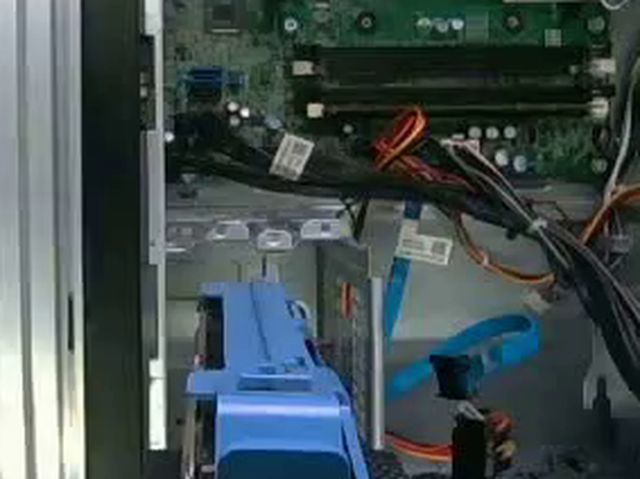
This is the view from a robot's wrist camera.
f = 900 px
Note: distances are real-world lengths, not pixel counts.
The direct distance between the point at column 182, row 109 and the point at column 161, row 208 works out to one hundred fifty-five millimetres.
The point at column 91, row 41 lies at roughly two hundred eighty-two millimetres from the camera.
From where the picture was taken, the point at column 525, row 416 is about four hundred ninety-eight millimetres away.
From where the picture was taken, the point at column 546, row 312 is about four hundred ninety-four millimetres away.
